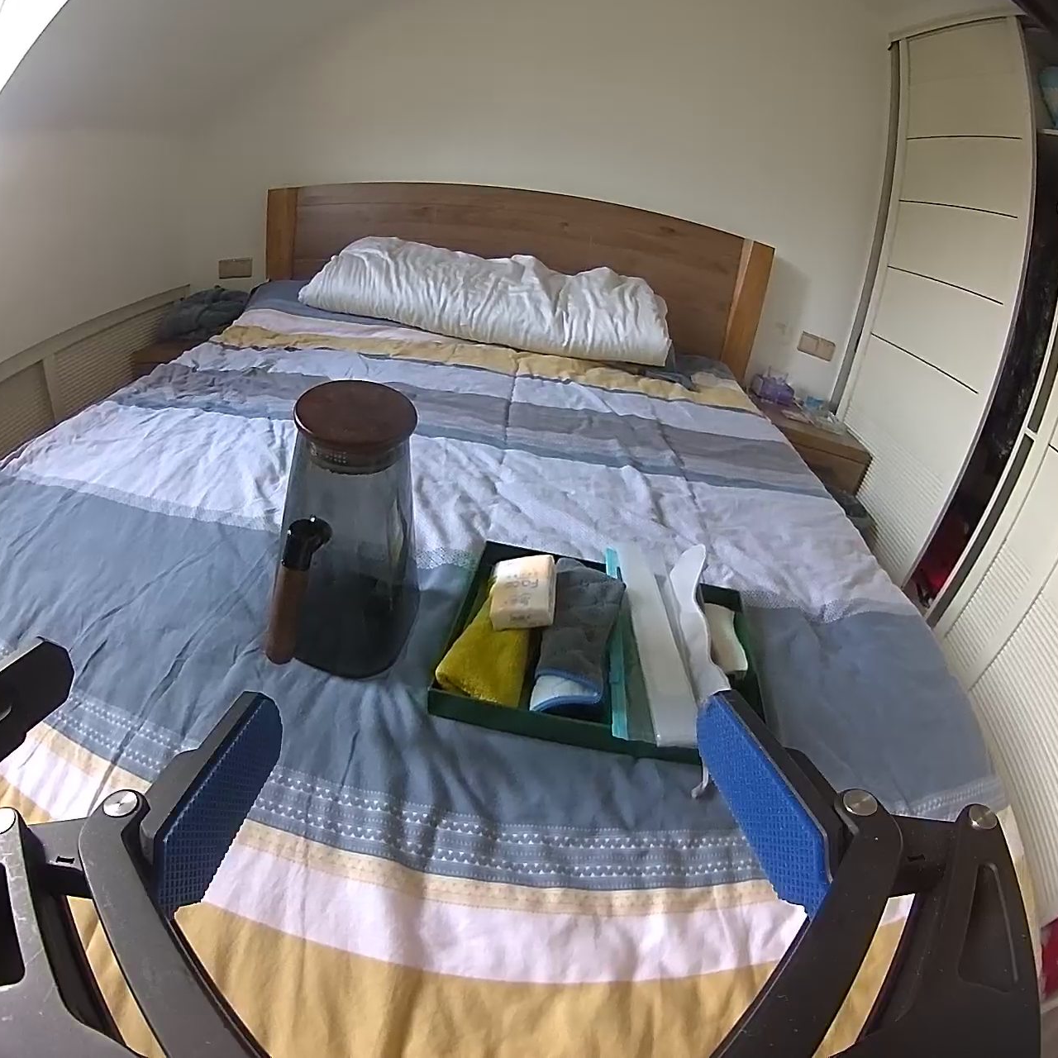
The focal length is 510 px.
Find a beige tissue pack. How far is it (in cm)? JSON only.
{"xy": [523, 591], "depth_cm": 44.9}
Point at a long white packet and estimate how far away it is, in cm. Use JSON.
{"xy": [660, 645], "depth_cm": 44.2}
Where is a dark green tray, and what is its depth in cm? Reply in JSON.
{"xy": [548, 721], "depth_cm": 38.9}
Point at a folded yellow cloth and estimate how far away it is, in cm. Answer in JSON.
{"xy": [485, 658], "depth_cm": 42.7}
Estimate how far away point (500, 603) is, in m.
0.449
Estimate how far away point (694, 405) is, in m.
1.176
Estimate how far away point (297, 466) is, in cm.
34.7
